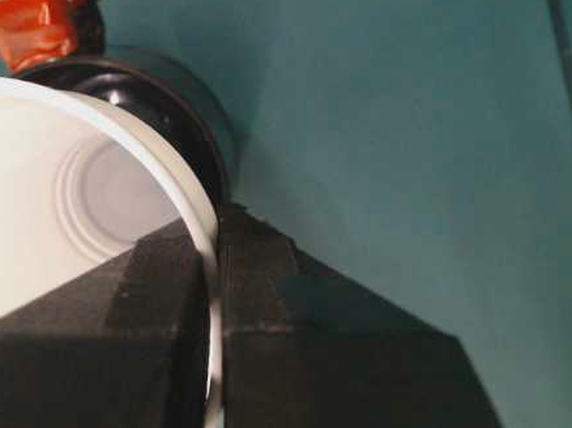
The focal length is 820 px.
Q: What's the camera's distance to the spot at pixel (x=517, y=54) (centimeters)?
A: 26.3 centimeters
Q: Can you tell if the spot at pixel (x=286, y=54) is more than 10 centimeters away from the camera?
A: Yep
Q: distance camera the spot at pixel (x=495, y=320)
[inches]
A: 11.2 inches
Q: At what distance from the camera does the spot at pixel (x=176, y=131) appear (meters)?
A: 0.214 meters
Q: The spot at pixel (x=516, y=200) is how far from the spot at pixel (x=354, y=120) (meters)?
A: 0.061 meters
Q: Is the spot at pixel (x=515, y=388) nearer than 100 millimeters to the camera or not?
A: Nope
